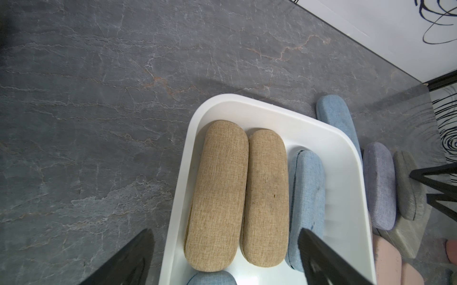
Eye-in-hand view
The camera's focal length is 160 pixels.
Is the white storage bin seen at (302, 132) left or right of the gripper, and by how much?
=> 0.106 m to the right
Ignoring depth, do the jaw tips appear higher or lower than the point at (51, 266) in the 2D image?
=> higher
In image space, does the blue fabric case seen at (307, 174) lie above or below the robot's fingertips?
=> above
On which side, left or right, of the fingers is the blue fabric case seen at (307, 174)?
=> right
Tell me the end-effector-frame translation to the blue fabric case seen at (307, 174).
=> 0.116 m to the right; 0.055 m down; 0.126 m forward
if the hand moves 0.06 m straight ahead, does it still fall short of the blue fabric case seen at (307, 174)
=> yes
